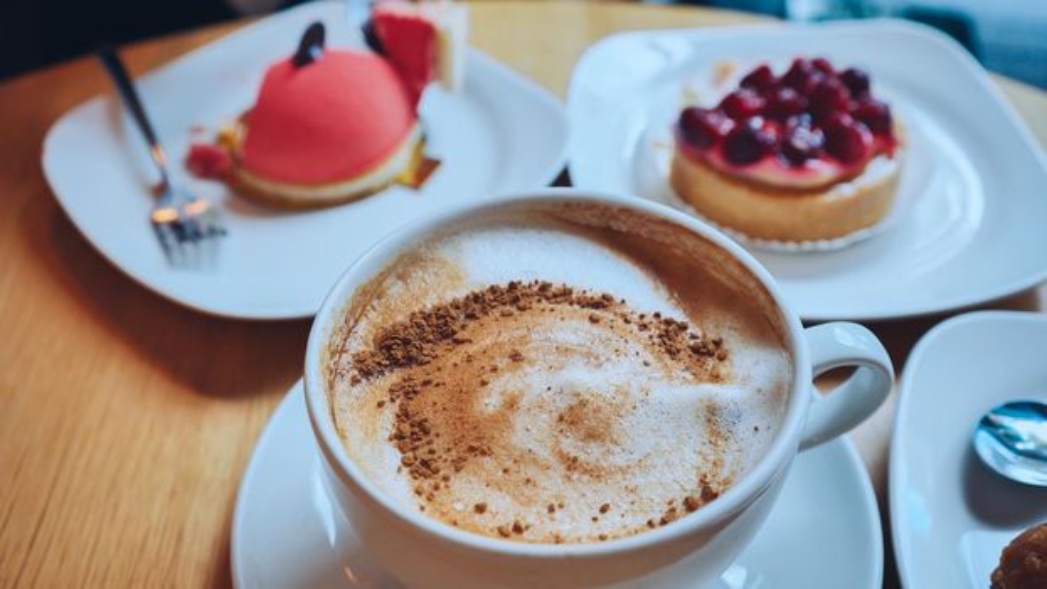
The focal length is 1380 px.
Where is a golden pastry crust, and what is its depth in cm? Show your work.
Location: (785, 204)
Edges: (677, 194), (889, 207)
Apparent size = √((889 − 677)² + (207 − 194)²) = 212 px
Actual size ≈ 7.8 cm
Depth = focal length × actual size / apparent size = 1380 × 7.8 / 212 = 50.8 cm
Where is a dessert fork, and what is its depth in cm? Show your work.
Location: (172, 204)
Edges: (106, 47), (202, 265)
Apparent size = √((202 − 106)² + (265 − 47)²) = 238 px
Actual size ≈ 8.4 cm
Depth = focal length × actual size / apparent size = 1380 × 8.4 / 238 = 48.7 cm
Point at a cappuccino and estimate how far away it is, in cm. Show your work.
Location: (558, 374)
Edges: (329, 384), (790, 364)
Apparent size = √((790 − 329)² + (384 − 364)²) = 461 px
Actual size ≈ 11.9 cm
Depth = focal length × actual size / apparent size = 1380 × 11.9 / 461 = 35.6 cm
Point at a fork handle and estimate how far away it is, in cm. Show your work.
Location: (133, 106)
Edges: (105, 47), (169, 185)
Apparent size = √((169 − 105)² + (185 − 47)²) = 152 px
Actual size ≈ 5.8 cm
Depth = focal length × actual size / apparent size = 1380 × 5.8 / 152 = 52.7 cm
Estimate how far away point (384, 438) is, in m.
0.346
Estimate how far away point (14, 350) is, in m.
0.437
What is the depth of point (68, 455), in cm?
40.8
